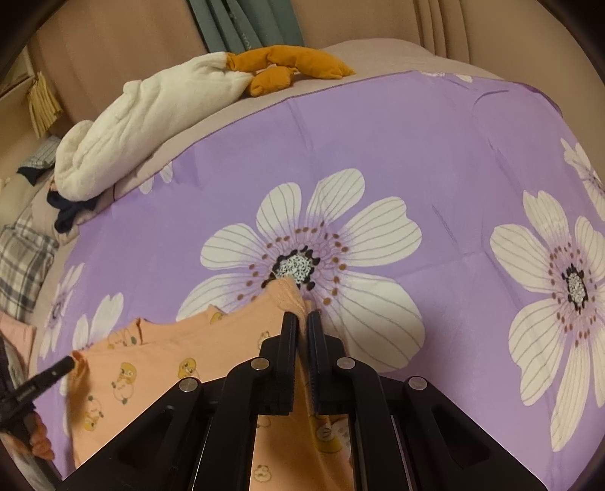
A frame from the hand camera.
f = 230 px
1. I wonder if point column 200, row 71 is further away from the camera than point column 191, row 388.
yes
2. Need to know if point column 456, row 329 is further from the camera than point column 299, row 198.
no
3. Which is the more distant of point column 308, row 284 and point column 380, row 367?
point column 308, row 284
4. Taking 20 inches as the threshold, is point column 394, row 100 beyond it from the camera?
no
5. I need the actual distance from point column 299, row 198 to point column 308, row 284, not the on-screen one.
4.4 inches
